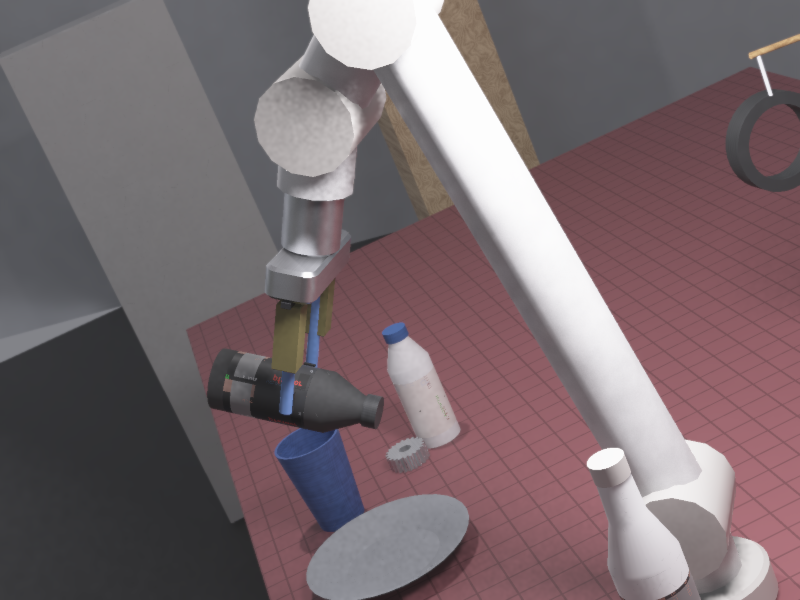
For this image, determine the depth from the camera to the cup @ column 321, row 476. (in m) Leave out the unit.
1.71
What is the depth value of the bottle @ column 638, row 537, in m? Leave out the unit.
1.17
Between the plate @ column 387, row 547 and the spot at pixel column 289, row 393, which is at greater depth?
plate @ column 387, row 547
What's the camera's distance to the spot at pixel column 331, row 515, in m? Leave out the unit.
1.73
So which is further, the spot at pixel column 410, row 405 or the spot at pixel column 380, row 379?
spot at pixel column 380, row 379
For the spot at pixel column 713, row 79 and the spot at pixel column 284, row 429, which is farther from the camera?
spot at pixel column 713, row 79
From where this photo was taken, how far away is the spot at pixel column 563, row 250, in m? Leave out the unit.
1.21
